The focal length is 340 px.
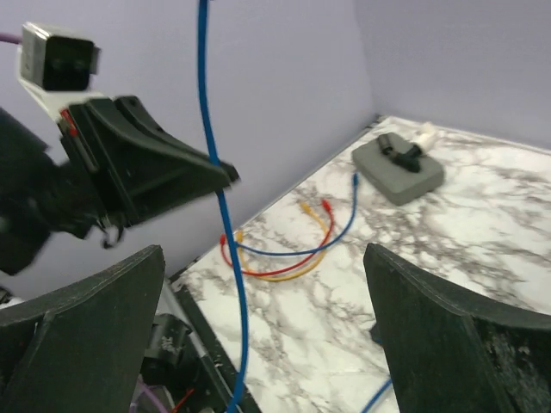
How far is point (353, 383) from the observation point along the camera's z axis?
48.3cm

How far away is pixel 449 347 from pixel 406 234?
598mm

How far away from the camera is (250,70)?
0.74 meters

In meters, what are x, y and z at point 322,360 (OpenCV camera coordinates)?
(0.069, 0.237, 0.522)

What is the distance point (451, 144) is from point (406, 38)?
26.3cm

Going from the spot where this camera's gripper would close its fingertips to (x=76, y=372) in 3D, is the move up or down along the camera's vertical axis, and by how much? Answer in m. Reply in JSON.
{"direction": "down", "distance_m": 0.021}

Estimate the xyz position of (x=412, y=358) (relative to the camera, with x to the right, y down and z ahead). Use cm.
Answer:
(3.8, 4.3, 9.5)

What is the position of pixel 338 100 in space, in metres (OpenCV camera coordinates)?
(0.163, -0.290, 0.905)

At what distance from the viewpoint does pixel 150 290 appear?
0.426 ft

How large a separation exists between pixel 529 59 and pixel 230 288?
0.70 m

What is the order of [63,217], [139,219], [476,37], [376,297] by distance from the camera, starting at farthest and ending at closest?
1. [476,37]
2. [63,217]
3. [139,219]
4. [376,297]

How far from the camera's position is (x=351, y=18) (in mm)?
832

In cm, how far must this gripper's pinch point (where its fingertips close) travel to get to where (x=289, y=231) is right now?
60.7

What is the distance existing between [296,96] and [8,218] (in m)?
0.67

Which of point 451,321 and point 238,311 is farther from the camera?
point 238,311

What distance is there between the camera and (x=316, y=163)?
3.091 feet

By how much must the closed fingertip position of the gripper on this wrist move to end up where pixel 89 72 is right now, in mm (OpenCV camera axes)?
(-140, -125, 111)

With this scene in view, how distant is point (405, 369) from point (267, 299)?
1.829ft

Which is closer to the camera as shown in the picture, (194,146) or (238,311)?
(238,311)

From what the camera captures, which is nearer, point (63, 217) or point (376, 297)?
point (376, 297)

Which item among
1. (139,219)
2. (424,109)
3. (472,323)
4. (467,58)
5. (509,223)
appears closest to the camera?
(472,323)

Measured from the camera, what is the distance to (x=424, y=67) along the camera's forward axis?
2.539ft

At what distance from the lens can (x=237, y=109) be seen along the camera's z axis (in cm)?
75.3

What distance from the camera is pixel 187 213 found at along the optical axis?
0.79m

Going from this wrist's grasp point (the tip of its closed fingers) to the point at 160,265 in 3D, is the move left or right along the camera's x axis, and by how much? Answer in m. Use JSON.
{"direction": "left", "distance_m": 0.043}

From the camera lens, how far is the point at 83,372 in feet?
0.28

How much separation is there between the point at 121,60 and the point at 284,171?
44.9 cm
